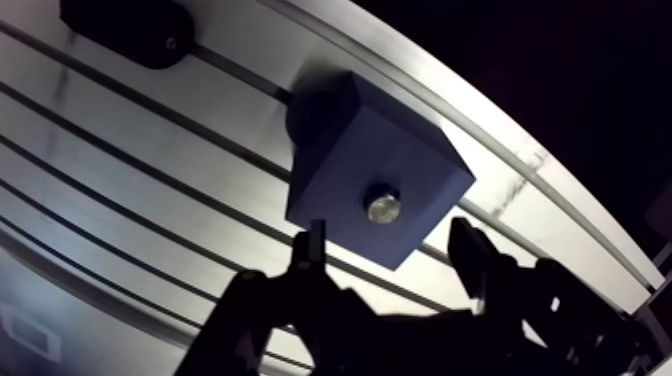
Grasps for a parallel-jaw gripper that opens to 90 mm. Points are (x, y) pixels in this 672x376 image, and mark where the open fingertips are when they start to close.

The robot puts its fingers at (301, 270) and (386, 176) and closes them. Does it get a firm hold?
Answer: No

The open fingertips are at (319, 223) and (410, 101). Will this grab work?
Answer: Yes

